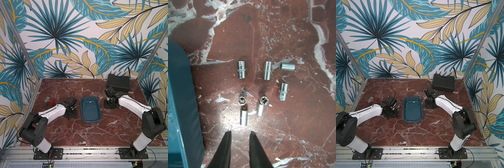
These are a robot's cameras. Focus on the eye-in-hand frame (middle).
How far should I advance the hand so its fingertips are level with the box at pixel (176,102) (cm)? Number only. 2.0
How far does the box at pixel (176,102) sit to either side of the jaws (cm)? 6.9 to the left
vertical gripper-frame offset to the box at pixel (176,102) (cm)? 2.4 up
